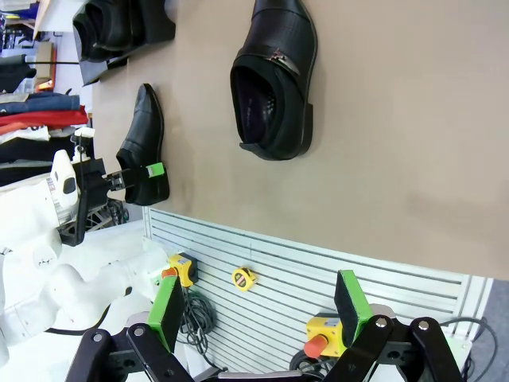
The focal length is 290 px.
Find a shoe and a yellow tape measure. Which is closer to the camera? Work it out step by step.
Shoe: at (274, 61), depth ≈ 31.2 cm
Yellow tape measure: at (242, 278), depth ≈ 70.2 cm
Compare the depths: 31.2 < 70.2
Closer: shoe
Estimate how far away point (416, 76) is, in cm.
28.3
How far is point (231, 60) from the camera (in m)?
0.455
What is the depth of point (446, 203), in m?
0.288
